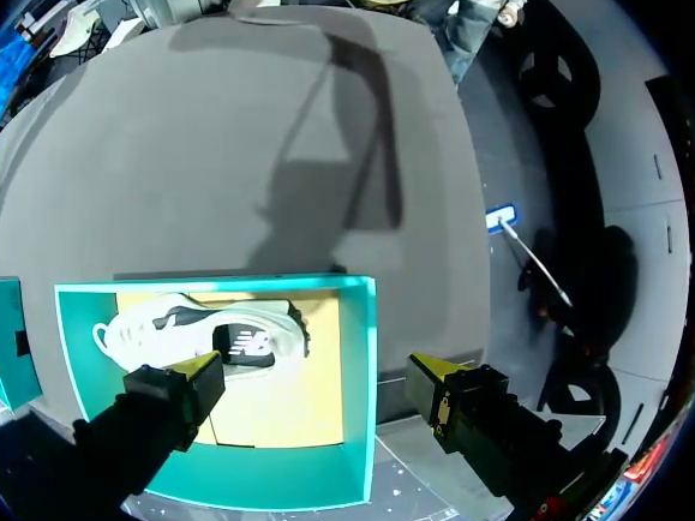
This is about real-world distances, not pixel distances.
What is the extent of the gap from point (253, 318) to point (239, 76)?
40.4cm

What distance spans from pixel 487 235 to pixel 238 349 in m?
0.45

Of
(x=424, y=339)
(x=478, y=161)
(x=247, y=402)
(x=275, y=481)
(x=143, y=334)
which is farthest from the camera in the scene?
(x=478, y=161)

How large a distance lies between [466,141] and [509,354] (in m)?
1.58

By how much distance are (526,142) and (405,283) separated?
6.655 ft

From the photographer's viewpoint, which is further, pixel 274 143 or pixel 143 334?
pixel 274 143

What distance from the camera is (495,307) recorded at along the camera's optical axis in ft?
4.46

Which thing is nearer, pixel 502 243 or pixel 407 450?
pixel 407 450

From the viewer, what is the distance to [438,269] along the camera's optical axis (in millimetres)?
393

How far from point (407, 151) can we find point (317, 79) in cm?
20.1

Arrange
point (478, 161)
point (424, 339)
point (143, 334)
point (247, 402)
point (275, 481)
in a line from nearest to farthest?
point (143, 334), point (275, 481), point (247, 402), point (424, 339), point (478, 161)

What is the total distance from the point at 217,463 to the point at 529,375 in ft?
6.96

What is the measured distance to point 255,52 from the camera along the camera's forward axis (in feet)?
1.10

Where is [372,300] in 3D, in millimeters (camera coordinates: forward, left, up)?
(223, -23, -35)

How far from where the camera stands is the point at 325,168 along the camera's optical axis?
1.172 ft

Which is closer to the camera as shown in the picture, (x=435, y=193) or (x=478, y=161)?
(x=435, y=193)

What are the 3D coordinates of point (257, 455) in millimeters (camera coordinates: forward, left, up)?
(292, 134, -306)

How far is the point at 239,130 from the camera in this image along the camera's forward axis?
0.33m

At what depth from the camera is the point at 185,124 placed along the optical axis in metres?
0.31

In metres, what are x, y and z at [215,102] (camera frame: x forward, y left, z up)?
(0.320, 0.212, 0.266)

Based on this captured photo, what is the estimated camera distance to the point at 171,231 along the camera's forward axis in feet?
1.00

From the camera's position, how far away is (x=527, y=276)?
1.44m

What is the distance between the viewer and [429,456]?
0.798 ft
